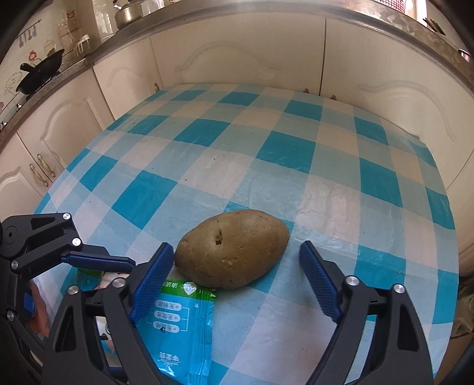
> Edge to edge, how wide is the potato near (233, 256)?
Looks like 4.8 centimeters.
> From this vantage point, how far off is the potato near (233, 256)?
About 9.9 centimeters.
